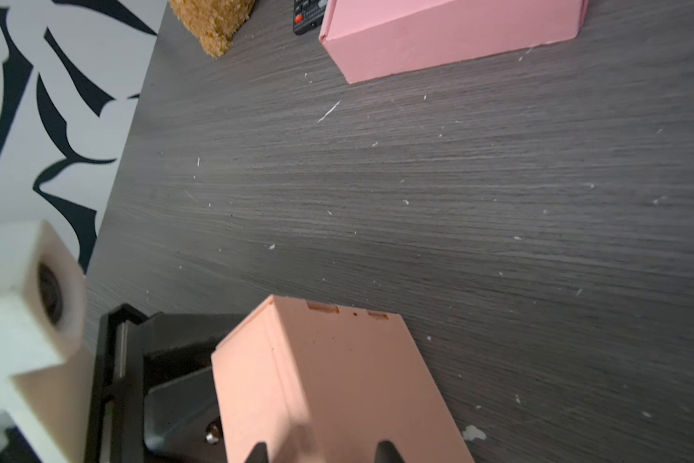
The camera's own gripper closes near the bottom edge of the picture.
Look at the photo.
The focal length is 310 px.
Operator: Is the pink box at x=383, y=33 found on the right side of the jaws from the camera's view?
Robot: yep
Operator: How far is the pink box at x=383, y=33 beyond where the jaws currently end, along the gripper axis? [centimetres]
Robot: roughly 18.5 centimetres
